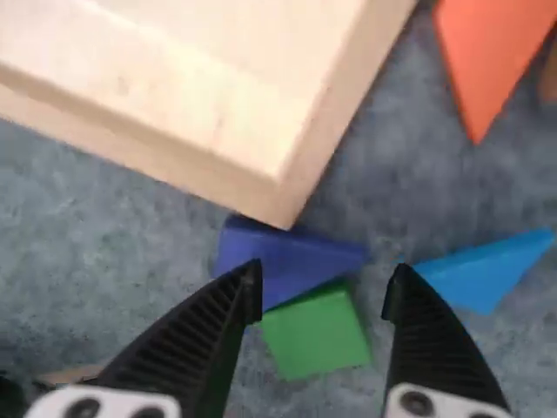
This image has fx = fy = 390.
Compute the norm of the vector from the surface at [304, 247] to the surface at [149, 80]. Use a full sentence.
Measured in 3D, the distance from the surface at [304, 247] to the surface at [149, 80] is 6.6 centimeters.
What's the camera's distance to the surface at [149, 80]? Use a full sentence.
The camera is separated from the surface at [149, 80] by 10.6 centimeters.
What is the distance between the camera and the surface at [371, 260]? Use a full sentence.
From where the picture was taken, the surface at [371, 260] is about 13.6 centimeters away.
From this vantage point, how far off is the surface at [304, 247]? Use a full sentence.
The distance from the camera to the surface at [304, 247] comes out to 12.5 centimeters.
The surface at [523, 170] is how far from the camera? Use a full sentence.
By my estimate, the surface at [523, 170] is 11.7 centimeters from the camera.
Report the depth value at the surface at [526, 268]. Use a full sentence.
The camera is separated from the surface at [526, 268] by 12.6 centimeters.
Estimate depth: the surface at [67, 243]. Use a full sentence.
The surface at [67, 243] has a depth from the camera of 13.9 centimeters.
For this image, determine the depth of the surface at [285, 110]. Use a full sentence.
From the lens, the surface at [285, 110] is about 10.9 centimeters away.
